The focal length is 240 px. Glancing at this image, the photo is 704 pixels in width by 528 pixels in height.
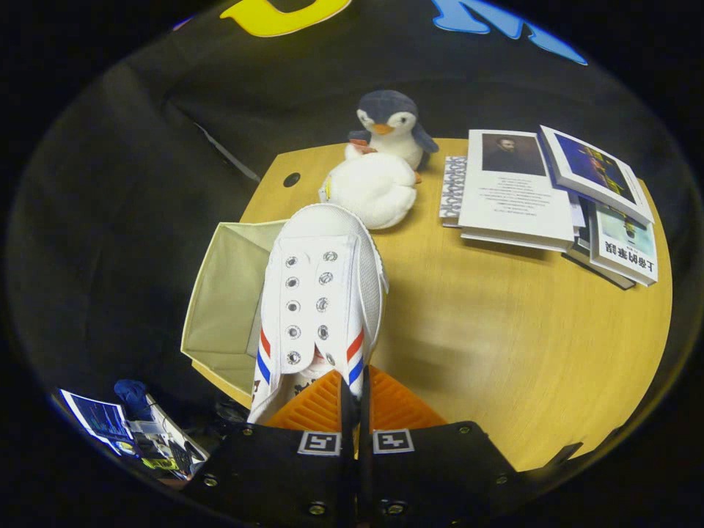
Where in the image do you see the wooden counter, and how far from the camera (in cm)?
[504,352], 28.0 cm

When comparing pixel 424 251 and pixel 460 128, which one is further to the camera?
pixel 460 128

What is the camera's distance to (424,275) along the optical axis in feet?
1.269

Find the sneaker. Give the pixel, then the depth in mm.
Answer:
(319, 293), 132 mm

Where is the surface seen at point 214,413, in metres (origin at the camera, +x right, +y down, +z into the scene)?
(-0.834, 1.015, 0.986)

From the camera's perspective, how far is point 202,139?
747 millimetres

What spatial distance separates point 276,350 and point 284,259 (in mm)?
63

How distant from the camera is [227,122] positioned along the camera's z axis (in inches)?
26.46

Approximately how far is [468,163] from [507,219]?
0.143 m

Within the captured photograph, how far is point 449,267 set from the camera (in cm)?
37.2

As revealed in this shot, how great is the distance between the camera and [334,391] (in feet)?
0.347

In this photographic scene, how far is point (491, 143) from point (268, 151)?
31.62 inches

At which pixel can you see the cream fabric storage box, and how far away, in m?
[225,309], 0.401 m

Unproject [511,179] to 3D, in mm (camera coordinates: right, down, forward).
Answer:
(242, -152, 288)

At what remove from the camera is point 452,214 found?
1.192ft

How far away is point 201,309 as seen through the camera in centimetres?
35.2

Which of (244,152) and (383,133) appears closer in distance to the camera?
(383,133)

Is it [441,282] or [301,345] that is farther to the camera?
[441,282]

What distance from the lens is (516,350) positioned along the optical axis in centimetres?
27.3

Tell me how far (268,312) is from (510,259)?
0.364 meters
